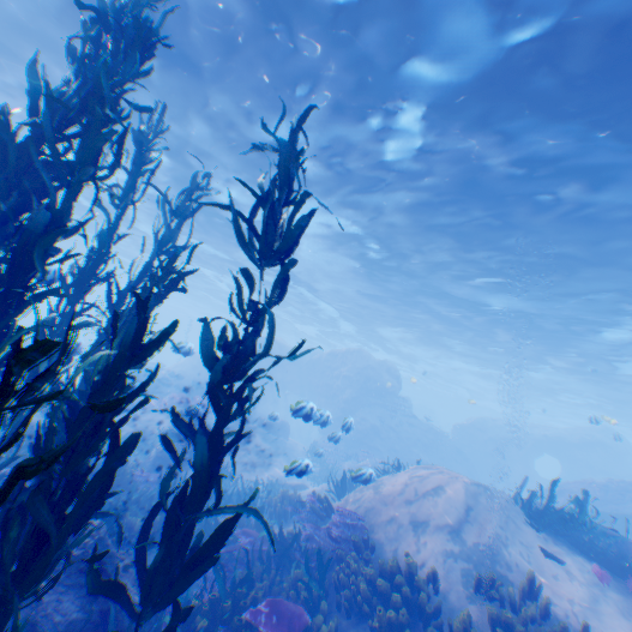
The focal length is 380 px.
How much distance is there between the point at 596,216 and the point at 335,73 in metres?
9.61

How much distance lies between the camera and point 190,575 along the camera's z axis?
3.59 metres

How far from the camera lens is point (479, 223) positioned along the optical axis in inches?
574

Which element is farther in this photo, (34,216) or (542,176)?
(542,176)

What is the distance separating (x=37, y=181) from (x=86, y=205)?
2748cm

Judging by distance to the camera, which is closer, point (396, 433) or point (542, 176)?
point (542, 176)

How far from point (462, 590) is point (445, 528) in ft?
4.52

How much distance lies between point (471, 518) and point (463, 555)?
3.50ft

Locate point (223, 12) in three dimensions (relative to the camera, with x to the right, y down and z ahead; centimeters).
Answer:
(-233, -777, 961)

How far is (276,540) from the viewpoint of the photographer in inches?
363

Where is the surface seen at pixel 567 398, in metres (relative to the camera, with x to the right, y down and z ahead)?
(25.95, 8.43, 38.15)

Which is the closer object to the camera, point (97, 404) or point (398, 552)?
point (97, 404)

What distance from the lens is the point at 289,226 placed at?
4.42 meters

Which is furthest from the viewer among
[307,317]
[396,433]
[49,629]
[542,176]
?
[307,317]

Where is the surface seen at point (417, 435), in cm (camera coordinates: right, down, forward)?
(790, 910, 2938)

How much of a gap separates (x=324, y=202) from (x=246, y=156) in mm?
3750

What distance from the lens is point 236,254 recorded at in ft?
91.0

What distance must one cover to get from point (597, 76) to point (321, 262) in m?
17.1

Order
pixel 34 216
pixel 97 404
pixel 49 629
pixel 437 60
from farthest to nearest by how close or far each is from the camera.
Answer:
pixel 437 60
pixel 49 629
pixel 34 216
pixel 97 404

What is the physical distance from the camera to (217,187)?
18.9 m

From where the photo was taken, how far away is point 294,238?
442 cm

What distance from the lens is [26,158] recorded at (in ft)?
14.4

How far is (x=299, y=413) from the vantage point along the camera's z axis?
29.7ft
